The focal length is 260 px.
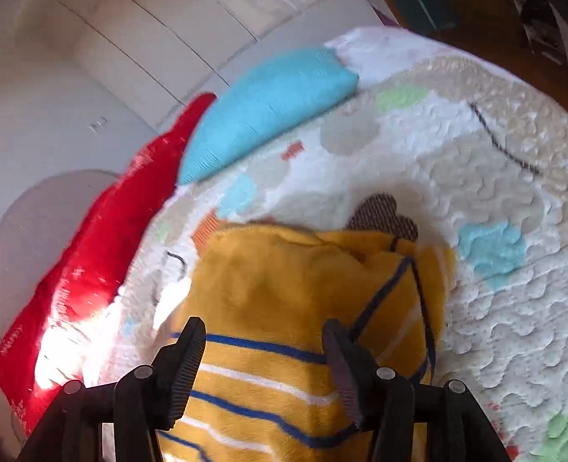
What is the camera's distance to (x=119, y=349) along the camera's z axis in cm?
38.4

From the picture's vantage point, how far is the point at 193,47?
149.3 cm

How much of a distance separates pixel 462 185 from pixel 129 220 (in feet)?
2.420

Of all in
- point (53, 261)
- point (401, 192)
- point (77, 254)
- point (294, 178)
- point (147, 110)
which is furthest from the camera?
point (147, 110)

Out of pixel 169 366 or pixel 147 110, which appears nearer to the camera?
pixel 169 366

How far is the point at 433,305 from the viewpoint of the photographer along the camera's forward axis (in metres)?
0.127

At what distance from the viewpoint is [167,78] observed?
1.681 m

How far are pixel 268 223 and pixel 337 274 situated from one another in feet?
0.607

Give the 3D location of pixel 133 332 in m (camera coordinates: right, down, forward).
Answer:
(-0.281, 0.186, 0.391)

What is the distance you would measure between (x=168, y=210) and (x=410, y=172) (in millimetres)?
586

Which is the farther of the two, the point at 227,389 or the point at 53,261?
the point at 53,261

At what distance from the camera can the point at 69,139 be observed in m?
1.286

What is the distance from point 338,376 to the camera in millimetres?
89

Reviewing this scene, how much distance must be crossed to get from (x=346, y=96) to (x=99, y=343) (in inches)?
30.24

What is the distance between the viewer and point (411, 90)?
28.9 centimetres

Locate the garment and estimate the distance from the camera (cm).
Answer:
(275, 302), 16.0 cm

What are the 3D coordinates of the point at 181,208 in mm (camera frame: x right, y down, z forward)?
(-234, -56, 557)

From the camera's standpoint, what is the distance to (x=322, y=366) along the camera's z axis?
11.5 centimetres
